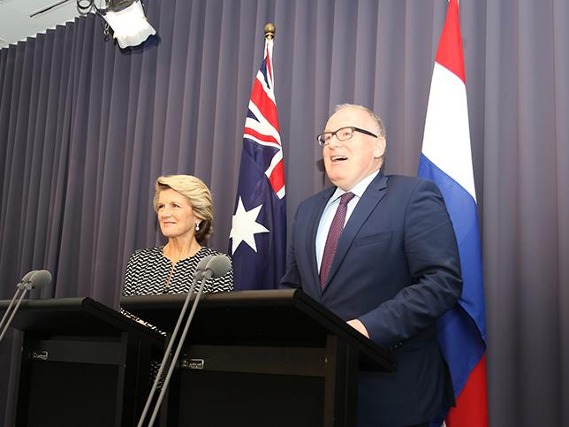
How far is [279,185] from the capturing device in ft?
11.7

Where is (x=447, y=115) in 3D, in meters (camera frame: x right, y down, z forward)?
(0.67, -0.41, 2.97)

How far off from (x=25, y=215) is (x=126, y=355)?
3.48 meters

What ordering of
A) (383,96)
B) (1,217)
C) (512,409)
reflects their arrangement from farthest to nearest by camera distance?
1. (1,217)
2. (383,96)
3. (512,409)

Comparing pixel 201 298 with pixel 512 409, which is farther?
pixel 512 409

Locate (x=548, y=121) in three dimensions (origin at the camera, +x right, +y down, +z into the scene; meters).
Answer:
(1.08, -0.38, 2.94)

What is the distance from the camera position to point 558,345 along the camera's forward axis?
2720 millimetres

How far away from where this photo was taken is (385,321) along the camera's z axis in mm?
2003

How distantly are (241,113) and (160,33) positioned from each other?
3.22 feet

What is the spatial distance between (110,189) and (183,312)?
10.7ft

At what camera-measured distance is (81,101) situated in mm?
5031

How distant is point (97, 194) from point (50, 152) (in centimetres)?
70

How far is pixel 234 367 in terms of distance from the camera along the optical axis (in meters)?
1.80

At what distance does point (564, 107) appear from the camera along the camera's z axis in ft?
9.39

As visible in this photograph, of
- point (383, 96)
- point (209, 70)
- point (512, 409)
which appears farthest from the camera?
point (209, 70)

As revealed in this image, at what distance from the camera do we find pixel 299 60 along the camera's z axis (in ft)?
12.6

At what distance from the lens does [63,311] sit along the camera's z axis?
211 cm

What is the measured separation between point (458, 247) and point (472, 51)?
97cm

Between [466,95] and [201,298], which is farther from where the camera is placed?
[466,95]

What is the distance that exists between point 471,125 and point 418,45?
0.53 m

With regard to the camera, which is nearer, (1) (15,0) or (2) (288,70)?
(2) (288,70)

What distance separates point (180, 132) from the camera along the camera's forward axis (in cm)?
436

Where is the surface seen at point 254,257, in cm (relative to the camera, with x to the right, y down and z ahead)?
(-14, 21, 344)
